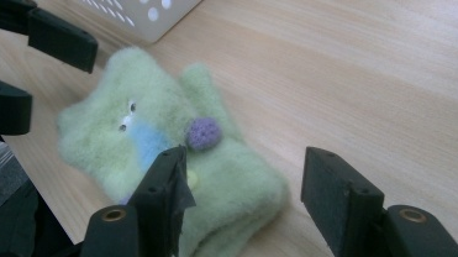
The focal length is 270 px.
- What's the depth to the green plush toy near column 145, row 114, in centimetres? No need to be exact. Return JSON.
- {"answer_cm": 13}
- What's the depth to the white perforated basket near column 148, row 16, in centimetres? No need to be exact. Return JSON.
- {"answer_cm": 21}
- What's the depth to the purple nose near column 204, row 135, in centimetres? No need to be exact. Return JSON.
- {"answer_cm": 13}
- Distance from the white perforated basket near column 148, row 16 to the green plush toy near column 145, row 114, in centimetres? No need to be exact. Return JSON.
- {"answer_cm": 12}
